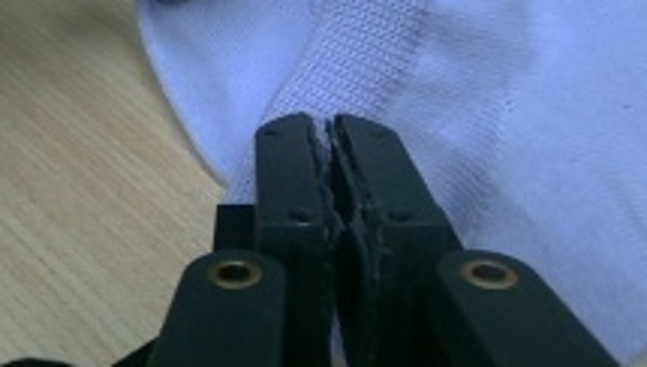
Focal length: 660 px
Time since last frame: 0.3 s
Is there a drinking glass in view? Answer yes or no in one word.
No
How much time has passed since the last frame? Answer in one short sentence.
It has been 0.3 seconds since the last frame.
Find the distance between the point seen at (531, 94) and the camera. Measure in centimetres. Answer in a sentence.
In camera coordinates, the point seen at (531, 94) has a depth of 9.6 centimetres.
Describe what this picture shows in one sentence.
A black two-fingered gripper is over a pale bluish-lilac piece of fabric with a ribbed band, lying on a light wood-grain surface.
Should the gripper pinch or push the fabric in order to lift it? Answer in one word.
Pinch
